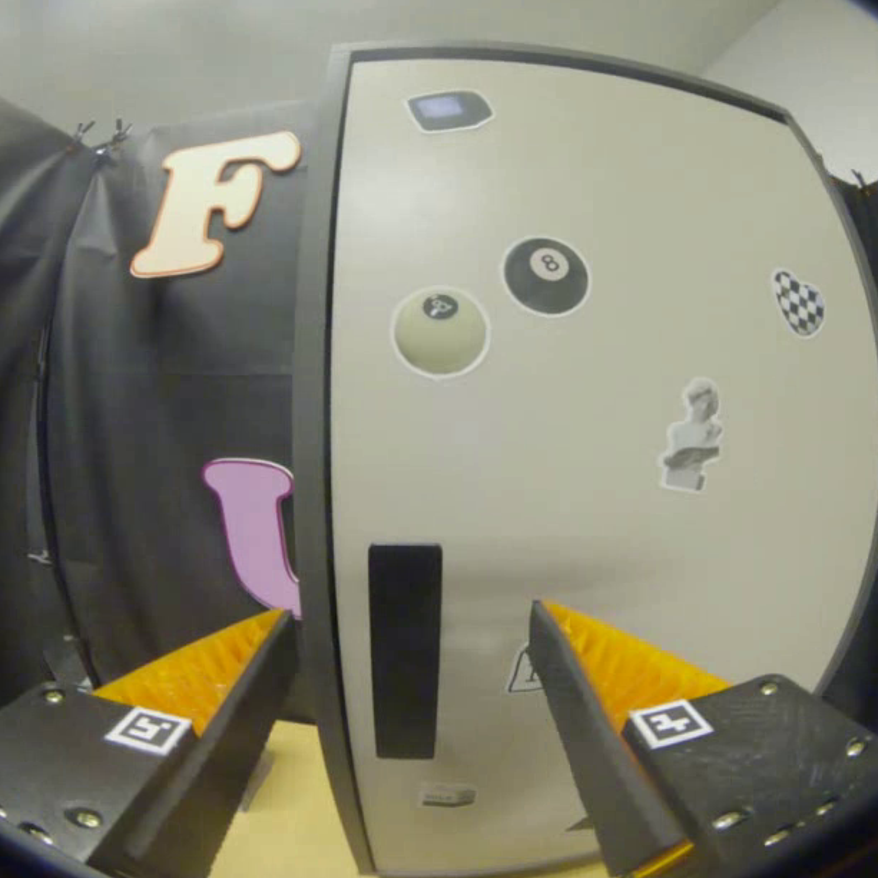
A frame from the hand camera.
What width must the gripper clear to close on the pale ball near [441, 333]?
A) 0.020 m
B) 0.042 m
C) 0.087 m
B) 0.042 m
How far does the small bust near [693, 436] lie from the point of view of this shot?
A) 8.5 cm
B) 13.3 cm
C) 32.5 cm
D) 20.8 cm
D) 20.8 cm
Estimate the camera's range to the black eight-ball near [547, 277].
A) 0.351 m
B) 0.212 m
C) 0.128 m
B) 0.212 m
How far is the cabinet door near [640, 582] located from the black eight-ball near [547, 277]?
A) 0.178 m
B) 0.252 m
A) 0.178 m
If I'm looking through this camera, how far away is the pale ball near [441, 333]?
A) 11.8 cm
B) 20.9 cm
B) 20.9 cm
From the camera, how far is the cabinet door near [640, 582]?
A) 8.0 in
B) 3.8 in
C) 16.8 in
A) 8.0 in
